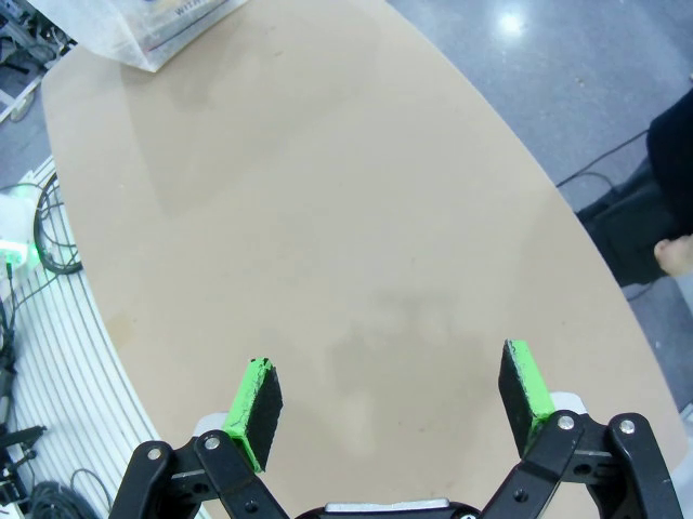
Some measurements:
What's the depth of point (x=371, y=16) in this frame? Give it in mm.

Approx. 388 mm.

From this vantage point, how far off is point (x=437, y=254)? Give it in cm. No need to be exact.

Approx. 34 cm.

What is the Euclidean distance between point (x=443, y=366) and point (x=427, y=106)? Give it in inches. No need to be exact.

Approx. 10 in.

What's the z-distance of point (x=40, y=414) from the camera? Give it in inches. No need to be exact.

Approx. 19 in.

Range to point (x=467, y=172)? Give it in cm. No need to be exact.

Approx. 34 cm.

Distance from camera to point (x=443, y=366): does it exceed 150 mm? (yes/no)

Yes.

